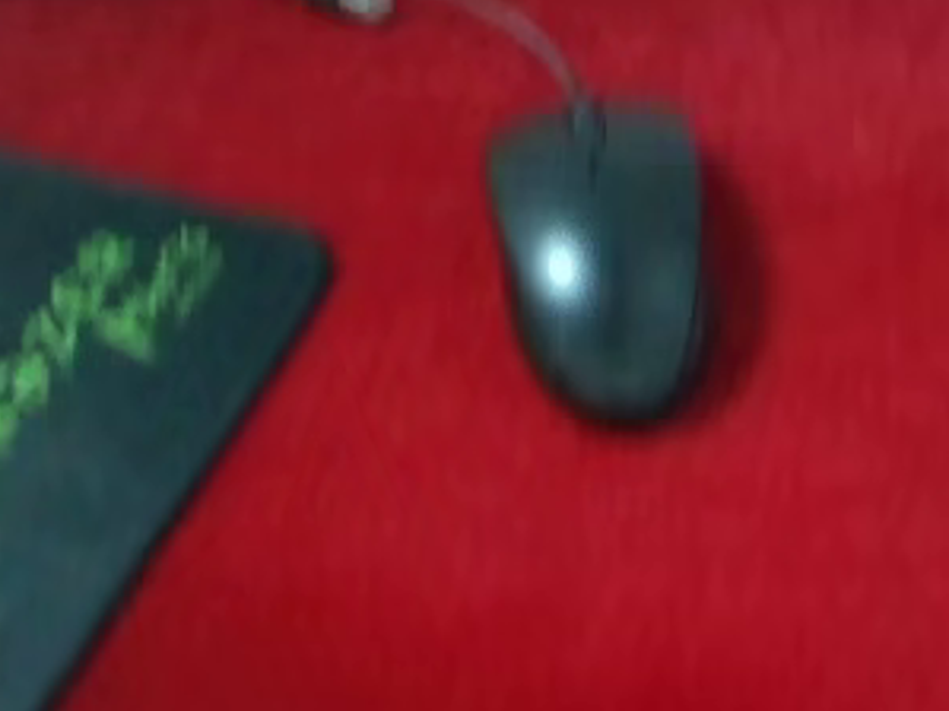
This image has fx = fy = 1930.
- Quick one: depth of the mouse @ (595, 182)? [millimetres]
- 499 millimetres.
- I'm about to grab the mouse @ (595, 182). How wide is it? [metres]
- 0.050 metres.
